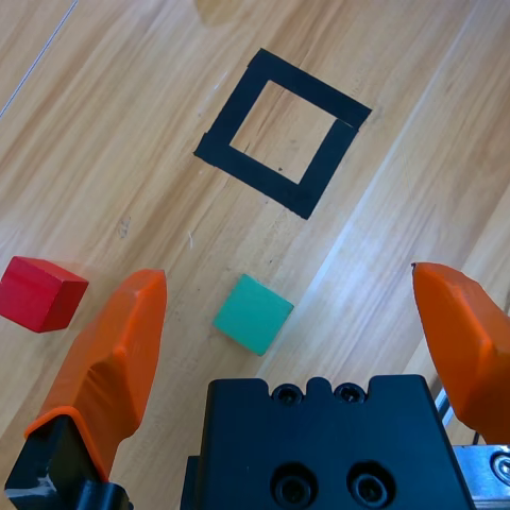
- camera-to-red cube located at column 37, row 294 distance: 27.9 centimeters
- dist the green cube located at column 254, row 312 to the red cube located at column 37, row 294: 14.6 centimeters
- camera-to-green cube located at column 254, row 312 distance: 27.4 centimeters
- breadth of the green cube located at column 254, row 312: 4.0 centimeters
